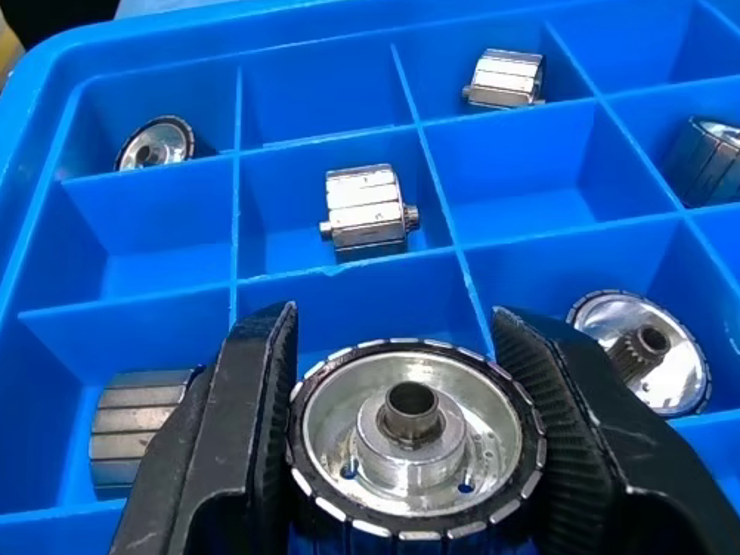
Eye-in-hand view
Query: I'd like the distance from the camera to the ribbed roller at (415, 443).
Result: about 3.0in
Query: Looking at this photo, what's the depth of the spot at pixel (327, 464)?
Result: about 3.0in
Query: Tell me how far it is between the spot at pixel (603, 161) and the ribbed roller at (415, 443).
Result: about 4.9in
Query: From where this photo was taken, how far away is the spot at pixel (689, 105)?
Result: about 6.7in
